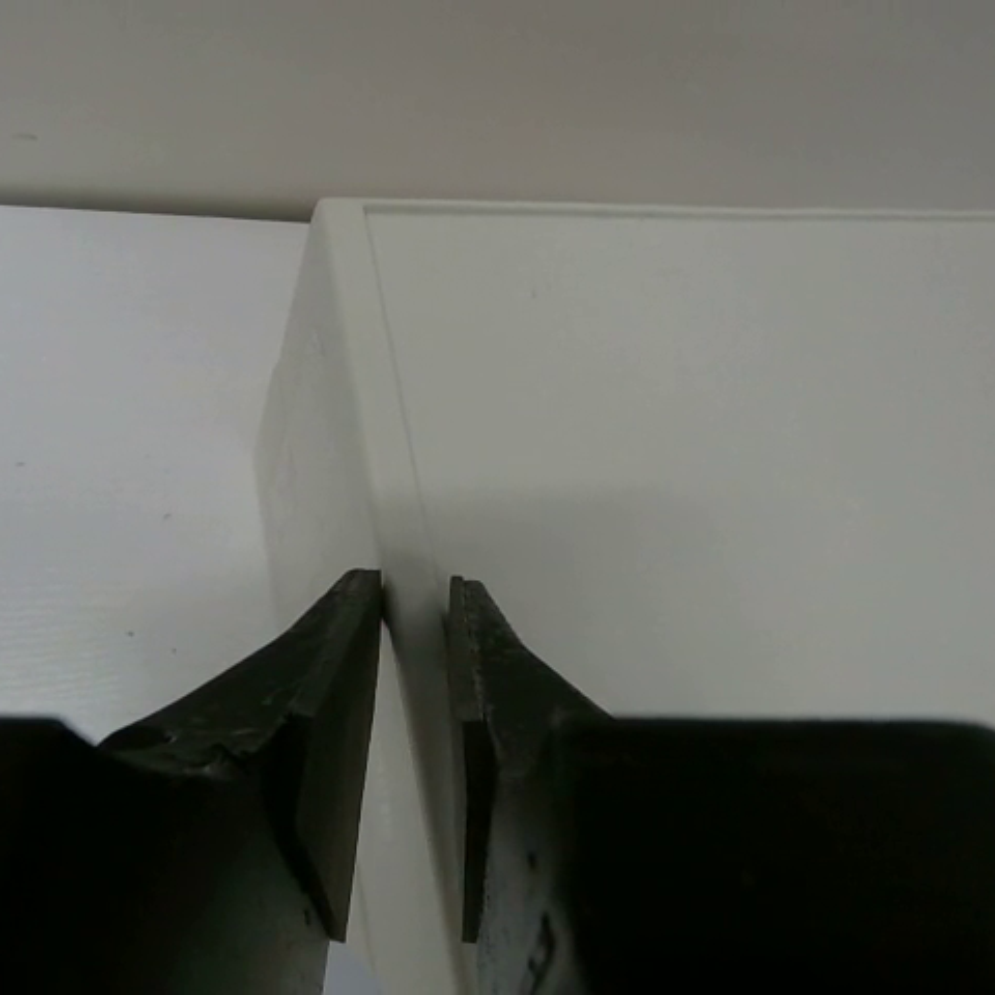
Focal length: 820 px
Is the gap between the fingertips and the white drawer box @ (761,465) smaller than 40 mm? No.
